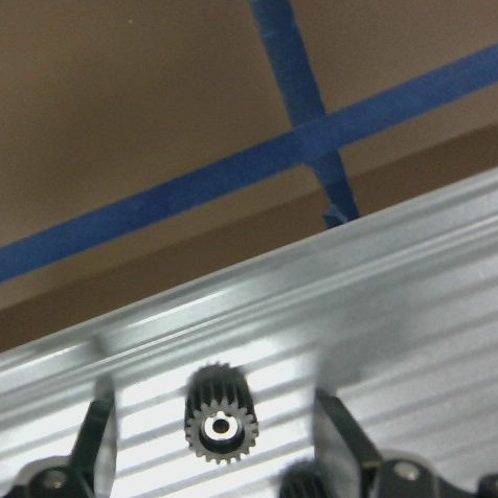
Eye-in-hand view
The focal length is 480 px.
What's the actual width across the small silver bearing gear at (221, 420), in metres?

0.020 metres

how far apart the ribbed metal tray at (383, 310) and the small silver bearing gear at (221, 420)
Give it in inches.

2.3 inches

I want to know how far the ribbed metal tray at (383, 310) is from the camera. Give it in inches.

5.6 inches

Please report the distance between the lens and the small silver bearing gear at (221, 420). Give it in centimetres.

14.3 centimetres

